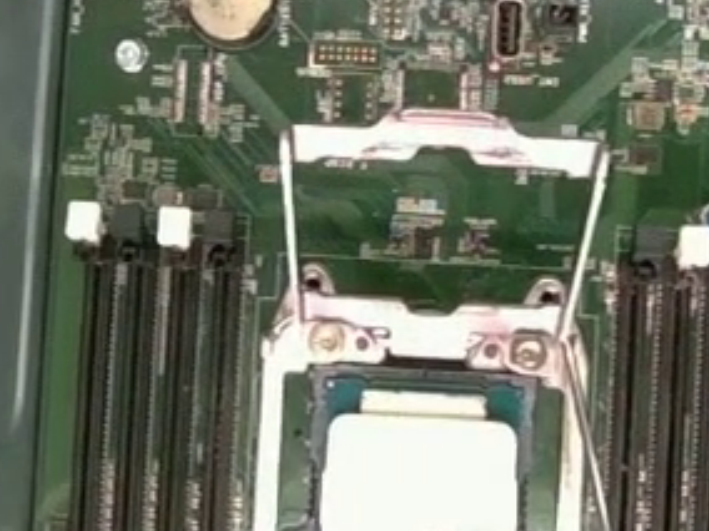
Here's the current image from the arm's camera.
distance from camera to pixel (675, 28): 22.8 cm.
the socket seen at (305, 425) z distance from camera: 23.6 cm.
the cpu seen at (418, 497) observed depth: 22.8 cm.
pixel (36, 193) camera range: 23.0 cm.
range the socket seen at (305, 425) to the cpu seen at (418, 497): 3.1 cm.
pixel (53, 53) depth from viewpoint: 23.2 cm.
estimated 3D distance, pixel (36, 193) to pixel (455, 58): 10.2 cm.
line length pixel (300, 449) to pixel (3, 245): 8.1 cm.
